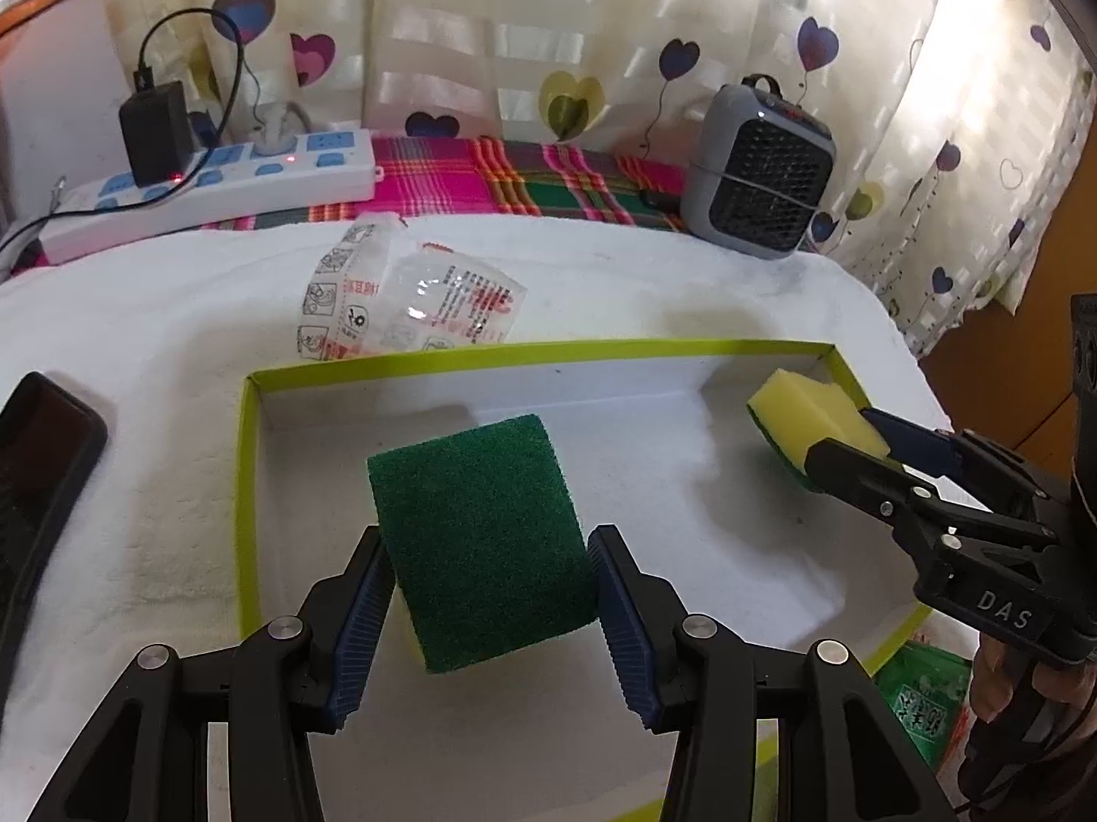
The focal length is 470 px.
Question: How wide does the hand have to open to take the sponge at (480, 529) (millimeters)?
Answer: Approximately 44 mm.

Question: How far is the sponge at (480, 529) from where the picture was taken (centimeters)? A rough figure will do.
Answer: Approximately 10 cm.

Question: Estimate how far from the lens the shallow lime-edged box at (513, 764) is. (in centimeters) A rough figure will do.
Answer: Approximately 11 cm.

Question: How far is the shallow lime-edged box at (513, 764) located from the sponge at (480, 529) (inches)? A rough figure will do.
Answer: Approximately 3 in.

